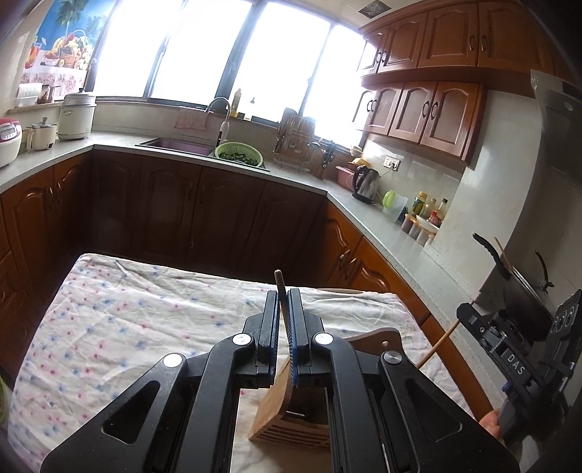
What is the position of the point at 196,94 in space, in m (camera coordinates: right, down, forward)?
(-0.677, -1.173, 1.467)

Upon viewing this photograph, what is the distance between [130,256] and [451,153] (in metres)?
1.89

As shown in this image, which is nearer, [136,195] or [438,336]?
[438,336]

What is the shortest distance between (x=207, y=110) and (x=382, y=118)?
121.6cm

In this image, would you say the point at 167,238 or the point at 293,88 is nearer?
the point at 167,238

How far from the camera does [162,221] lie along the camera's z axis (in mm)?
1185

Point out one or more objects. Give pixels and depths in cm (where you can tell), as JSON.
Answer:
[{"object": "thin dark chopstick", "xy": [279, 280]}, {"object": "wooden utensil holder", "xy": [280, 415], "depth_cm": 13.1}, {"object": "floral cloth", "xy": [127, 320], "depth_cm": 26.4}, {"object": "black pan", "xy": [524, 291]}, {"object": "light wooden stick", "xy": [436, 345]}]

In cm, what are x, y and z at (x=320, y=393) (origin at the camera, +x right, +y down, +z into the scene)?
(3.6, 13.8, 16.4)

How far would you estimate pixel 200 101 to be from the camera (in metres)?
1.50

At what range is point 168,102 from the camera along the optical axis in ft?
4.63

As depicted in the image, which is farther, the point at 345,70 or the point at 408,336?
the point at 345,70

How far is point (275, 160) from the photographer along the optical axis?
1536mm

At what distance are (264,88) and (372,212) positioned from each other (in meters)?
1.30

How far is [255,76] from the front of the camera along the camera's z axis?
1.47 metres

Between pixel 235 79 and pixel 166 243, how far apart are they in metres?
1.36

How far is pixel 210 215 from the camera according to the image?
122.5 centimetres

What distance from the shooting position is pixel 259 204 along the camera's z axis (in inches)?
48.70

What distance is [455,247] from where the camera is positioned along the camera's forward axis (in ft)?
2.39
